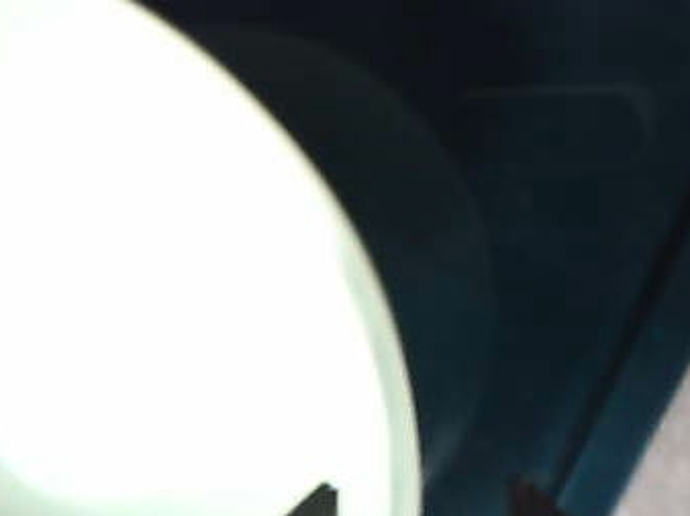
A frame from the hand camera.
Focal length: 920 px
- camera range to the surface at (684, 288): 5.9 inches
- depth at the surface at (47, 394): 6.8 inches
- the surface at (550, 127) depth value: 5.9 inches
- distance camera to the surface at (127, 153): 6.1 inches
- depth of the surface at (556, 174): 6.0 inches
